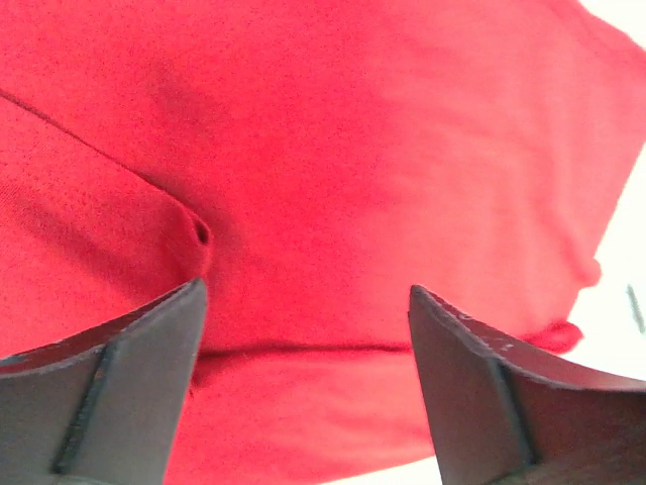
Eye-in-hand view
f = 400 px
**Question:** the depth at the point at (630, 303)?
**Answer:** 0.45 m

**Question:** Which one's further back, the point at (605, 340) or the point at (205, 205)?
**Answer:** the point at (605, 340)

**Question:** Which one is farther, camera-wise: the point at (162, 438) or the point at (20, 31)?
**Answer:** the point at (20, 31)

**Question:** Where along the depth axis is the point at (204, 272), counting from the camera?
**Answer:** 0.20 m

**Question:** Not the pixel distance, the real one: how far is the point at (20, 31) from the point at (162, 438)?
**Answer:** 0.14 m

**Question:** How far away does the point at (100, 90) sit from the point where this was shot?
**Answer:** 0.15 m

